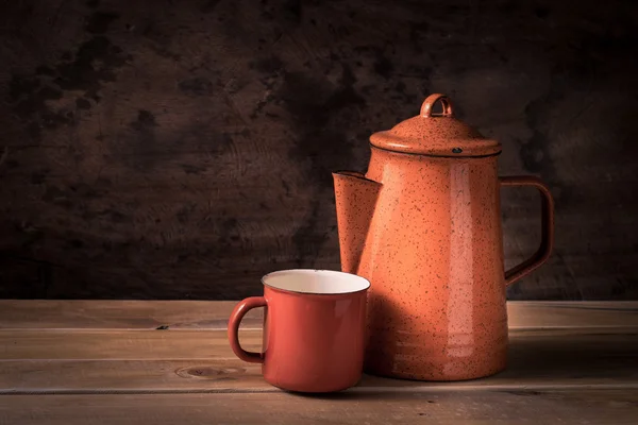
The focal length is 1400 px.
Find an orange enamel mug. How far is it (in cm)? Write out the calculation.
Pixel: (308, 329)
Edge pixels: (244, 360), (366, 299)
Apparent size = sqrt((366 - 244)^2 + (360 - 299)^2) = 136 px
Actual size ≈ 10.2 cm
Depth = focal length * actual size / apparent size = 1400 * 10.2 / 136 = 105.0 cm
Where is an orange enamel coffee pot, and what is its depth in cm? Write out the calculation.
Pixel: (433, 248)
Edge pixels: (424, 101), (441, 379)
Apparent size = sqrt((441 - 424)^2 + (379 - 101)^2) = 279 px
Actual size ≈ 21.4 cm
Depth = focal length * actual size / apparent size = 1400 * 21.4 / 279 = 107.4 cm
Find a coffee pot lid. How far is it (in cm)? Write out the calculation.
Pixel: (435, 134)
Edge pixels: (370, 136), (500, 143)
Apparent size = sqrt((500 - 370)^2 + (143 - 136)^2) = 130 px
Actual size ≈ 10.0 cm
Depth = focal length * actual size / apparent size = 1400 * 10.0 / 130 = 107.7 cm
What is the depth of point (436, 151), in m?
1.06
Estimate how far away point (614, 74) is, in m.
1.32
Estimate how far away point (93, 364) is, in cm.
108.9
